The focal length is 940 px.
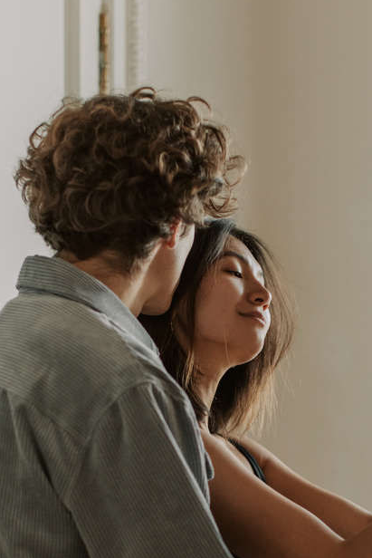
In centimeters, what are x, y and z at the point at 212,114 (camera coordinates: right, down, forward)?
(6, -35, 210)

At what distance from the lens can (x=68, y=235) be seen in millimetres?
953

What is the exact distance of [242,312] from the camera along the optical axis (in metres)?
1.25

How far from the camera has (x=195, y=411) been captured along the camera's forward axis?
119cm

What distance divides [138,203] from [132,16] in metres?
1.01

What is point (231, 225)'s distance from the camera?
1.29 metres

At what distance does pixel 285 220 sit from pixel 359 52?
39 cm

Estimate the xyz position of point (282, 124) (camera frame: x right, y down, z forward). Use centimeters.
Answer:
(22, -34, 218)

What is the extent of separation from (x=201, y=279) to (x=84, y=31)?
0.65 meters

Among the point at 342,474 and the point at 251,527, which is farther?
the point at 342,474

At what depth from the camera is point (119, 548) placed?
30.5 inches

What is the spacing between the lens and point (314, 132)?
7.05ft

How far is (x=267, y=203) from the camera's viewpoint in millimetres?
2176

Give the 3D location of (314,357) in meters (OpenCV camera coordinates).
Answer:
(0.28, 0.17, 2.08)

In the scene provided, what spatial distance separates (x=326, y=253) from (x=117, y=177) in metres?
1.24

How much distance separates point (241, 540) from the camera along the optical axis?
1015 mm

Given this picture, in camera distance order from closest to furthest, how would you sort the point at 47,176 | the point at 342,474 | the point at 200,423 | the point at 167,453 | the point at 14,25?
the point at 167,453 → the point at 47,176 → the point at 200,423 → the point at 14,25 → the point at 342,474

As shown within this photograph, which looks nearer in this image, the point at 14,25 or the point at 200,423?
the point at 200,423

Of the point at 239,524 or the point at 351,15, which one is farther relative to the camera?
the point at 351,15

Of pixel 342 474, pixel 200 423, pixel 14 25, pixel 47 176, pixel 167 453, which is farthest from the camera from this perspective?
pixel 342 474

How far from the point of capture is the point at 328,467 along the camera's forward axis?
6.68 feet

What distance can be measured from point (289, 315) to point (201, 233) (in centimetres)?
25

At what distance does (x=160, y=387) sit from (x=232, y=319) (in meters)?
0.44
